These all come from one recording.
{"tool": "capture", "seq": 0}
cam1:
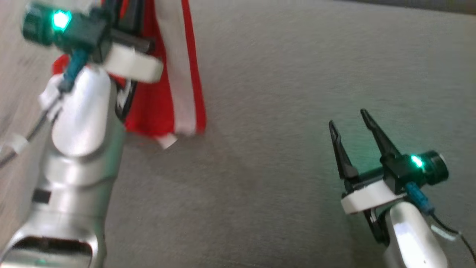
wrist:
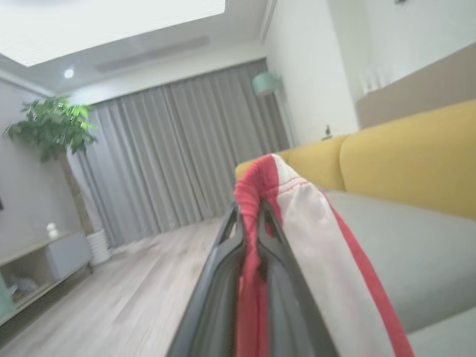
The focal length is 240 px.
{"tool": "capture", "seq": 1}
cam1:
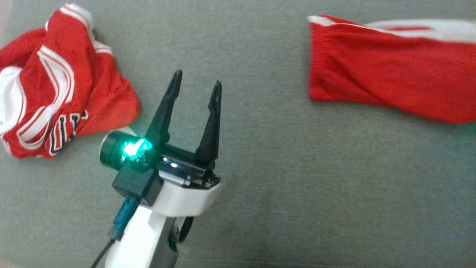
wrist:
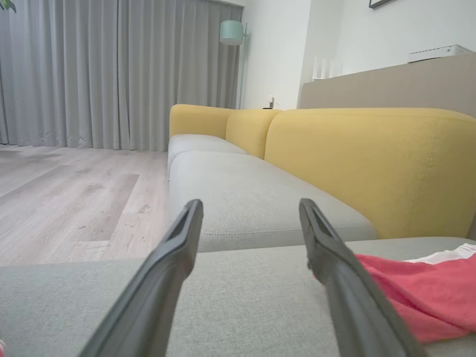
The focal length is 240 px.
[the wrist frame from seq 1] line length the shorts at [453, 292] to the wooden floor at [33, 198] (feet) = 6.4
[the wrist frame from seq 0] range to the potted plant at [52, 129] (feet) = 8.6
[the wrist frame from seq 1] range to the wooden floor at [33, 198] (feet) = 4.9
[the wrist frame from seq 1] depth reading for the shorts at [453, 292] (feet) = 0.8
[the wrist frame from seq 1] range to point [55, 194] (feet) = 5.2
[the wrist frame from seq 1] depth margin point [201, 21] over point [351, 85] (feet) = 6.6
